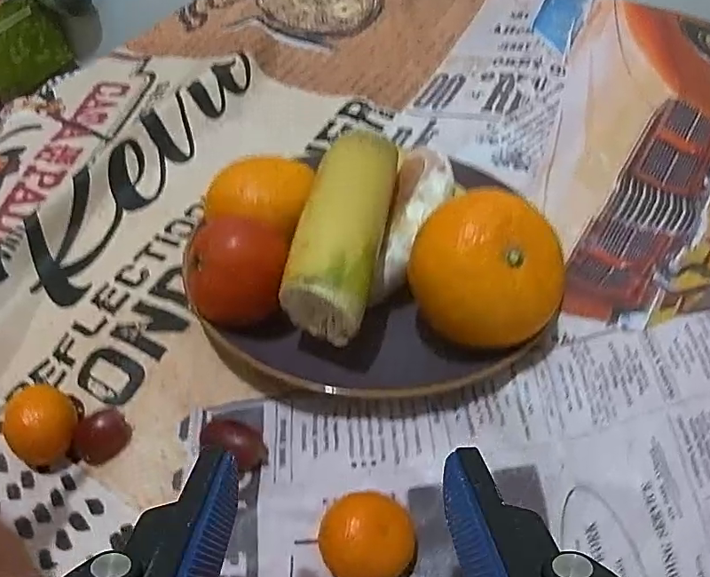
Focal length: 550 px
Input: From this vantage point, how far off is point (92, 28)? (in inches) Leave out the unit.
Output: 55.8
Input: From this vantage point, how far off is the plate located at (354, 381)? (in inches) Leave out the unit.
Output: 8.8
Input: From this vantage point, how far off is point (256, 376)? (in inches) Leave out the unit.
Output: 9.8
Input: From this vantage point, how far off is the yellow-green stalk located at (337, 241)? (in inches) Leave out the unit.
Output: 8.8
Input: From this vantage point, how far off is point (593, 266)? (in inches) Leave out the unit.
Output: 11.0
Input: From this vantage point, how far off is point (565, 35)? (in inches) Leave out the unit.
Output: 17.5
